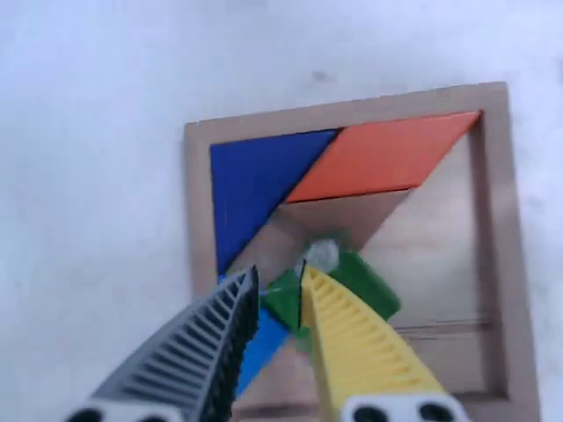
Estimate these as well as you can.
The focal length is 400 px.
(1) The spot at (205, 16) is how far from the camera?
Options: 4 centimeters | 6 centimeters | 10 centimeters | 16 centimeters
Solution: 16 centimeters
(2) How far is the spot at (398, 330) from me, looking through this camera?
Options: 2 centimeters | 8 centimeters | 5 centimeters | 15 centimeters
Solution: 15 centimeters
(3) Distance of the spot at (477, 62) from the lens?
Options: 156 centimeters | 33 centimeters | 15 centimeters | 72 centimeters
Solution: 15 centimeters
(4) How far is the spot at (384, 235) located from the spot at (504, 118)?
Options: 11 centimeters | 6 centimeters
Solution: 6 centimeters
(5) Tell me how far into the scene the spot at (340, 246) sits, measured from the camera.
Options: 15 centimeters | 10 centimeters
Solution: 15 centimeters
